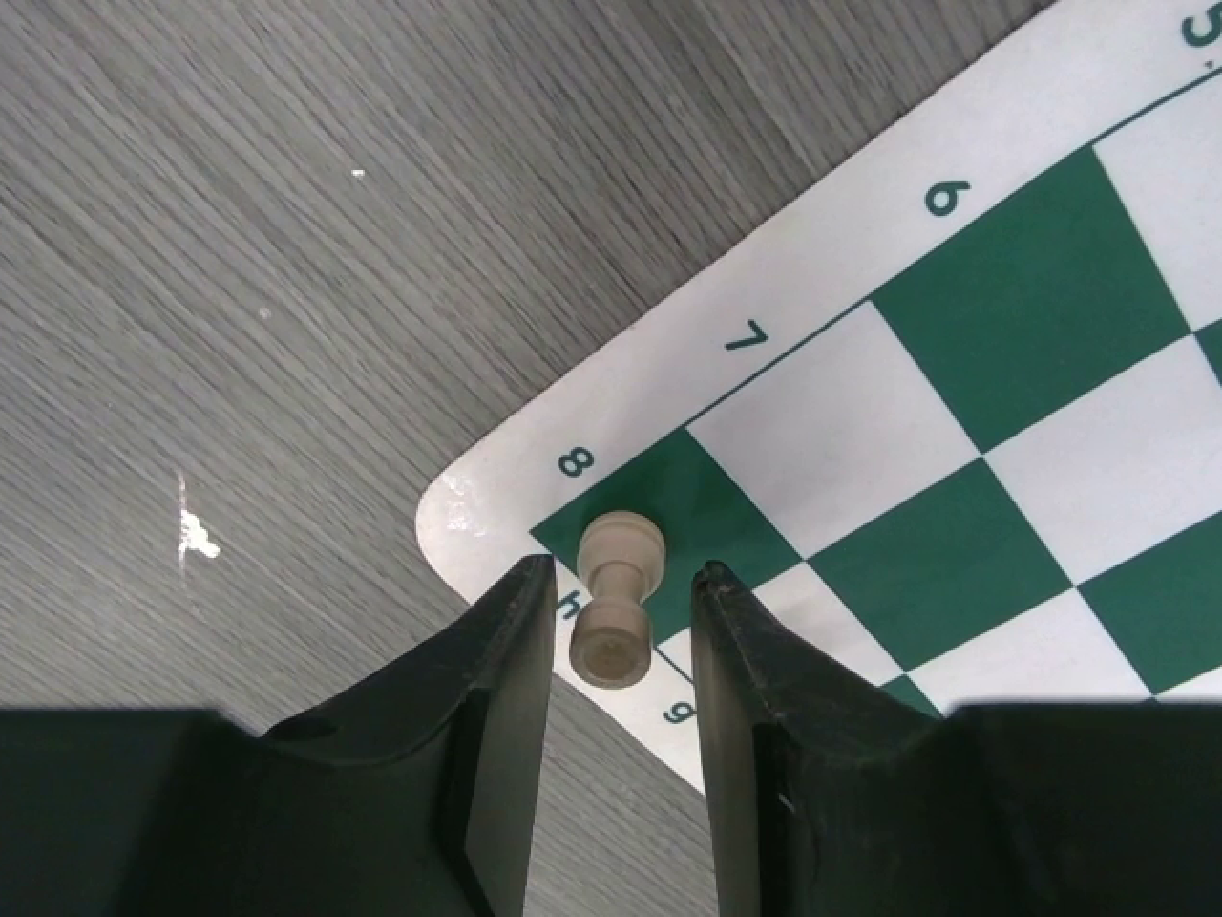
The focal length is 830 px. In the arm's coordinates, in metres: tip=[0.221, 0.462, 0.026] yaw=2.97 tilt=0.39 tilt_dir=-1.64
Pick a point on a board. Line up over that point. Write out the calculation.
Board: at (1077, 383)
Spot straight below the gripper: (616, 568)
Gap right in the picture ~ 0.076 m
Gap up in the picture ~ 0.036 m
Picture right, in the arm's axes = (cos(yaw), sin(yaw)) = (cos(2.97), sin(2.97)) = (-0.985, 0.171)
Picture up, in the arm's axes = (-sin(yaw), cos(yaw)) = (-0.171, -0.985)
Move = gap right * picture right + gap up * picture up = 0.076 * (-0.985, 0.171) + 0.036 * (-0.171, -0.985) = (-0.081, -0.022) m
New position = tip + move = (0.221, 0.462) + (-0.081, -0.022) = (0.140, 0.440) m
Length of the move = sqrt((-0.081)**2 + (-0.022)**2) = 0.084 m
Lined up to begin with (within 0.02 m)? 0.084 >= 0.02, so no
